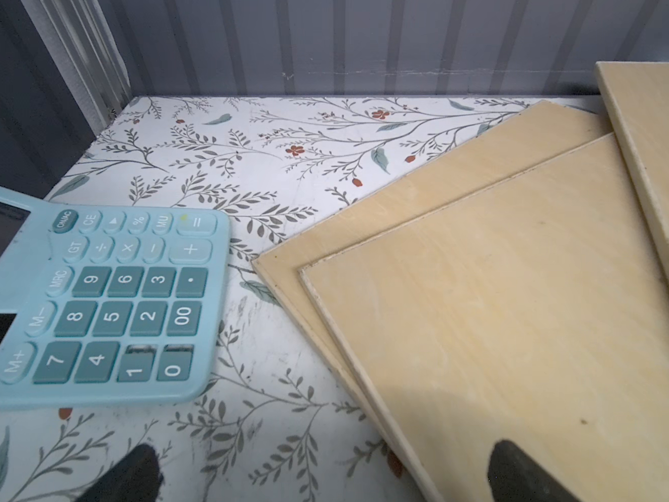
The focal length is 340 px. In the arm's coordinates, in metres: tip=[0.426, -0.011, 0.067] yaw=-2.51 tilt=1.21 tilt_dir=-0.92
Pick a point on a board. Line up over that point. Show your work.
Board: pixel (499, 314)
Going straight down, the gripper lands at: (326, 501)
Error right in the image ≈ 0.077 m
Error up in the image ≈ 0.060 m
Image right, in the arm's axes = (cos(yaw), sin(yaw)) = (cos(-2.51), sin(-2.51)) = (-0.807, -0.590)
Image up, in the arm's axes = (-sin(yaw), cos(yaw)) = (0.590, -0.807)
Move = error right * image right + error up * image up = 0.077 * (-0.807, -0.590) + 0.060 * (0.590, -0.807) = (-0.027, -0.094) m
New position = tip + move = (0.426, -0.011) + (-0.027, -0.094) = (0.399, -0.105) m
Length of the move = sqrt((-0.027)^2 + (-0.094)^2) = 0.098 m
Lined up already (within 0.02 m)? 0.098 >= 0.02, so no
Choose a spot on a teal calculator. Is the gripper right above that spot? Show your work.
Teal calculator: pixel (43, 303)
Going straight down, the gripper lands at: (326, 501)
Error right in the image ≈ -0.145 m
Error up in the image ≈ 0.078 m
Image right, in the arm's axes = (cos(yaw), sin(yaw)) = (cos(-2.51), sin(-2.51)) = (-0.807, -0.590)
Image up, in the arm's axes = (-sin(yaw), cos(yaw)) = (0.590, -0.807)
Move = error right * image right + error up * image up = -0.145 * (-0.807, -0.590) + 0.078 * (0.590, -0.807) = (0.163, 0.023) m
New position = tip + move = (0.426, -0.011) + (0.163, 0.023) = (0.589, 0.012) m
Length of the move = sqrt(0.163^2 + 0.023^2) = 0.165 m
Lined up (within 0.02 m)? 0.165 >= 0.02, so no
